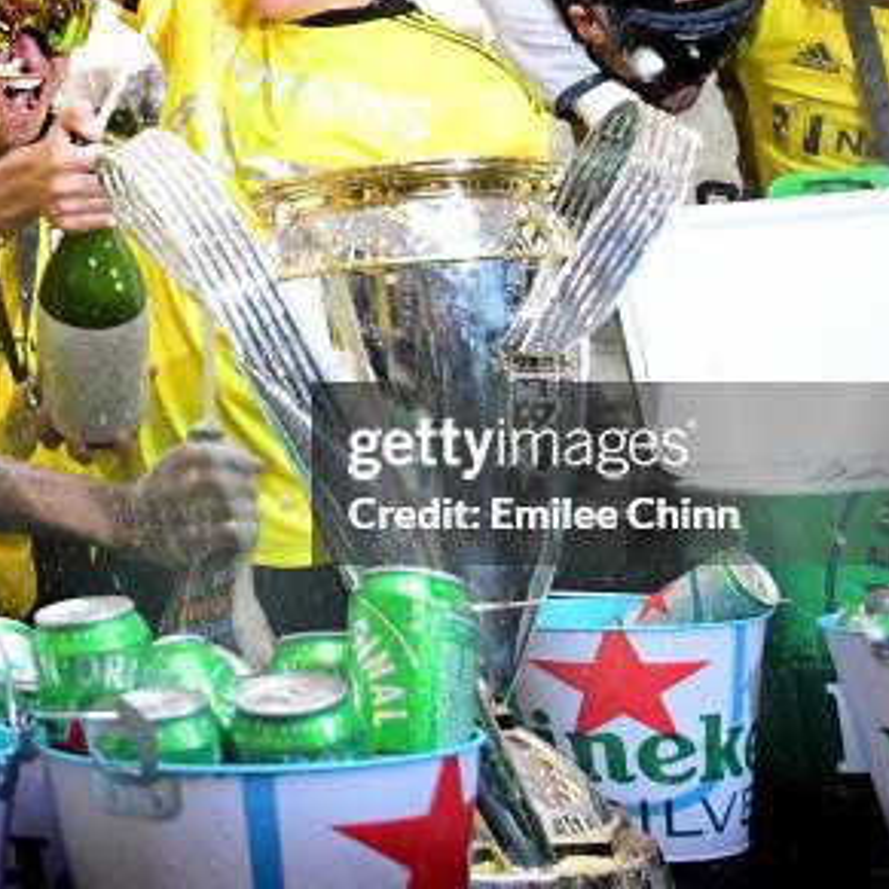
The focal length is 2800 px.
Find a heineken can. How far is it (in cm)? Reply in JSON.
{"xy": [413, 658], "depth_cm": 166.4}
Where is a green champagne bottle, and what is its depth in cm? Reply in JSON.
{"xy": [93, 337], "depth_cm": 242.6}
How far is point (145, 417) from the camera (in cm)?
238.0
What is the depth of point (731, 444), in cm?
213.7
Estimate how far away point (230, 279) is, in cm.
196.4
